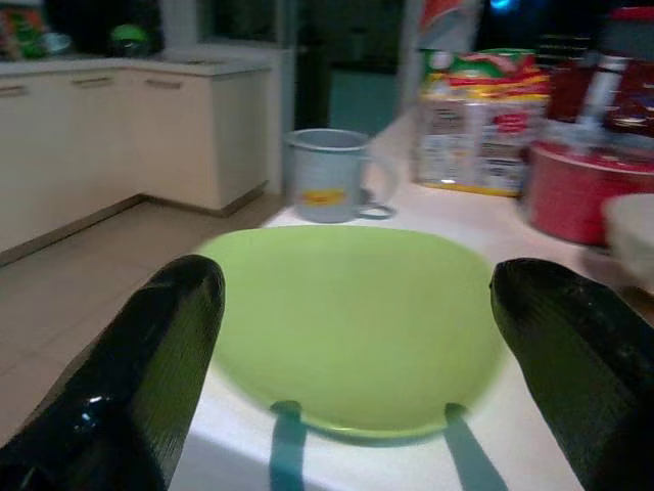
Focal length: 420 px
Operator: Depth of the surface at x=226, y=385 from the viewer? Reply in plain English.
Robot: Roughly 223 millimeters from the viewpoint.
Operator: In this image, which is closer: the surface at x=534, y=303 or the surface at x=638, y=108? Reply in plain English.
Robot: The surface at x=534, y=303, it seems.
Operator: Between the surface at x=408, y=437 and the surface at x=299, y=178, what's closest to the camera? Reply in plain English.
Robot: I'd say the surface at x=408, y=437.
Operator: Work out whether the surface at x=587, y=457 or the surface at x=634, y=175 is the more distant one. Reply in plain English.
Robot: the surface at x=634, y=175
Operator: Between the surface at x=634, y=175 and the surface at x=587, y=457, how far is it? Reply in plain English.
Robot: roughly 374 millimeters
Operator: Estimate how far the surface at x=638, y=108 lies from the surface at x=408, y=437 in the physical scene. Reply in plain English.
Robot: approx 430 millimeters
